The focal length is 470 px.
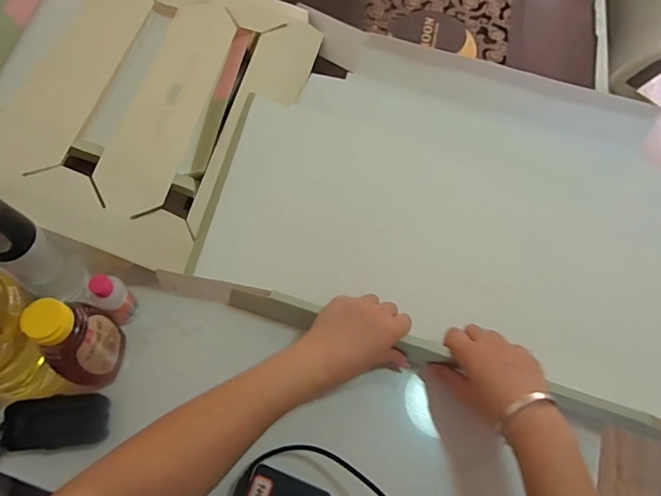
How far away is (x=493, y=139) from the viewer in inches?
28.63

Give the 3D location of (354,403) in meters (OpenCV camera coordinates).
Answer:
(0.024, 0.177, 0.539)

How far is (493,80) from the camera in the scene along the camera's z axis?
699 mm

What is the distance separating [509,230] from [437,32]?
12.46 inches

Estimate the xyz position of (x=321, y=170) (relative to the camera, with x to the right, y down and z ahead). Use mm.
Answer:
(-17, -118, 720)

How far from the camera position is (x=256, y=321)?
1.840 ft

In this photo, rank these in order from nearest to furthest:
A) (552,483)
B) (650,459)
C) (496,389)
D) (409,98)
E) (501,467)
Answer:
(552,483) < (496,389) < (501,467) < (409,98) < (650,459)

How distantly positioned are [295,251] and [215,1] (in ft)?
1.26

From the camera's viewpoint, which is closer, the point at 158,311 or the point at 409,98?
the point at 158,311

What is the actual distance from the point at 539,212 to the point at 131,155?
58.1 centimetres

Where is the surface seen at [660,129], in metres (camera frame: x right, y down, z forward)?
(1.141, -0.415, 1.783)

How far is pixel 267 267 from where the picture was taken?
0.74 metres

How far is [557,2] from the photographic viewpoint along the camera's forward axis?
2.623 feet

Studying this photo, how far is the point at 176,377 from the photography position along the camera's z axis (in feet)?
1.74

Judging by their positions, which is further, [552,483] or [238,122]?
[238,122]

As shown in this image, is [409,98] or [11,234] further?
[409,98]

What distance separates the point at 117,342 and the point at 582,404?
0.52 metres

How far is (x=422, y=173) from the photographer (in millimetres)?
755

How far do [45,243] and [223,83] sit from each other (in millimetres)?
301

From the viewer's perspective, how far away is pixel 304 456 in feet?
1.63

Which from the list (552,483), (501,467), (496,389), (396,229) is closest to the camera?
(552,483)

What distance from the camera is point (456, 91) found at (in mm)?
704

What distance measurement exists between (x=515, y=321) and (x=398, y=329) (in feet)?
1.08
